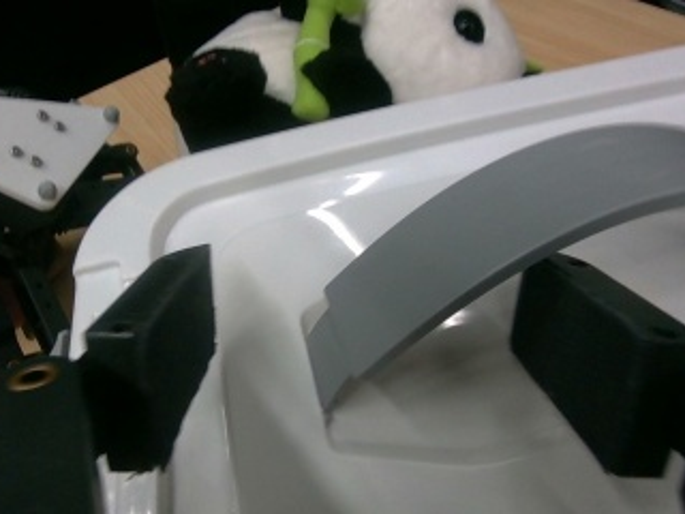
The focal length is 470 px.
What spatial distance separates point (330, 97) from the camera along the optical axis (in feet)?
0.73

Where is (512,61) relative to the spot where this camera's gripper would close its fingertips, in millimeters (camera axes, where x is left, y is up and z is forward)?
(-95, 119, 160)

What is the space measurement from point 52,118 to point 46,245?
66 millimetres

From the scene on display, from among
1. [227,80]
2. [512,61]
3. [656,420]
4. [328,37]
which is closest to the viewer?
[656,420]

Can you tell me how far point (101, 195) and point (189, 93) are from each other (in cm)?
8.4

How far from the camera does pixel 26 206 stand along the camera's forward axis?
20.3 centimetres

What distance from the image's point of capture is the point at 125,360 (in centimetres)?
6.2

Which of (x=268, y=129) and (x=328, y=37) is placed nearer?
(x=268, y=129)

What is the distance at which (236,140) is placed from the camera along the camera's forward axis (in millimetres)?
222

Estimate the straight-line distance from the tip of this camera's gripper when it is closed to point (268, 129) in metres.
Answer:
0.13

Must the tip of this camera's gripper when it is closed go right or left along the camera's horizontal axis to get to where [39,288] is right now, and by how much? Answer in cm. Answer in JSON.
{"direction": "left", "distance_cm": 14.3}

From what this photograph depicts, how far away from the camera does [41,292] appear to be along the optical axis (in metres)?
0.21

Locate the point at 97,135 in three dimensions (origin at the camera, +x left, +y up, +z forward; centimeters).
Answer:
(10.6, 5.2, 19.6)

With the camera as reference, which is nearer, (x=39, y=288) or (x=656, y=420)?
(x=656, y=420)

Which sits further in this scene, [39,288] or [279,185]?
[39,288]

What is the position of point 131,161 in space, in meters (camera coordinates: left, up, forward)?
(0.126, 0.057, 0.271)

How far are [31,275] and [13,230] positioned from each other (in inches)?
0.85

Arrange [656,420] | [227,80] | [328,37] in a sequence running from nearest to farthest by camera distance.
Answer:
[656,420] → [227,80] → [328,37]

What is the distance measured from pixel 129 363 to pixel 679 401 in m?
0.08

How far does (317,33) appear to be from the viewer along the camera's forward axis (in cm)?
24.0

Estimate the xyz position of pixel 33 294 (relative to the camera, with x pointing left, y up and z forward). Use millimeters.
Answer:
(141, -17, 203)

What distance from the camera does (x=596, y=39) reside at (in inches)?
16.07

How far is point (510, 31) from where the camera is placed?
11.06 inches

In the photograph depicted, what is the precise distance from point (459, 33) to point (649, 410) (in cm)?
23.7

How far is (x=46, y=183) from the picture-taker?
0.17m

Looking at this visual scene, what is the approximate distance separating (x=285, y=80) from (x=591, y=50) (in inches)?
11.95

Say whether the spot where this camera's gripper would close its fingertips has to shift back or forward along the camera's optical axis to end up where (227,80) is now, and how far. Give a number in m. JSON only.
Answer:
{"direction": "forward", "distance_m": 0.092}
